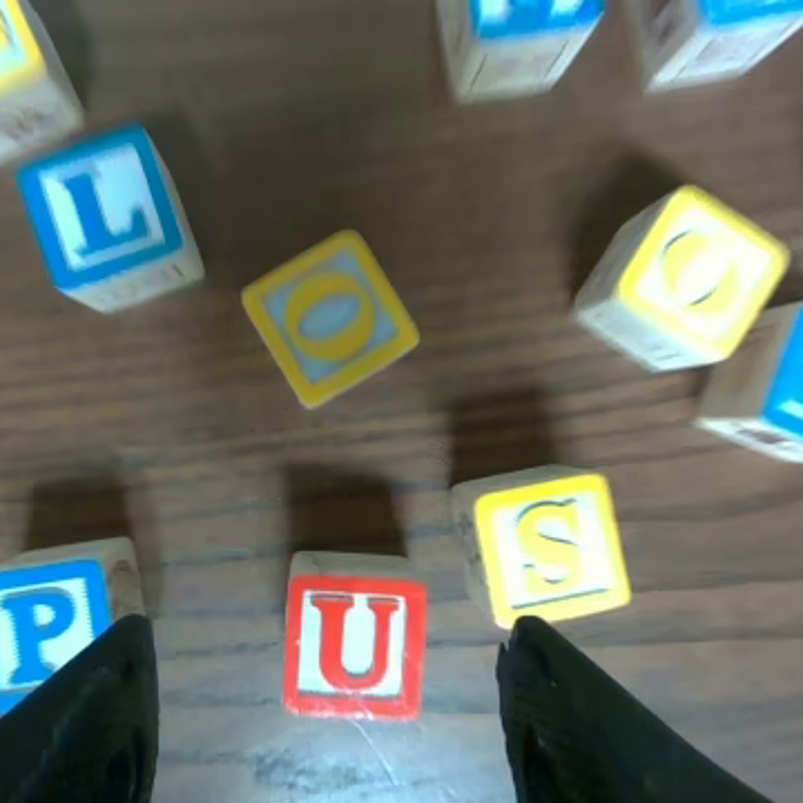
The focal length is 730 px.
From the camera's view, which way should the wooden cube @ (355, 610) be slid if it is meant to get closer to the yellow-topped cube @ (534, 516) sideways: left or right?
Right.
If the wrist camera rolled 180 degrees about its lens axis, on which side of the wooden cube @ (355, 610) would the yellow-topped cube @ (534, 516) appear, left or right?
Left.
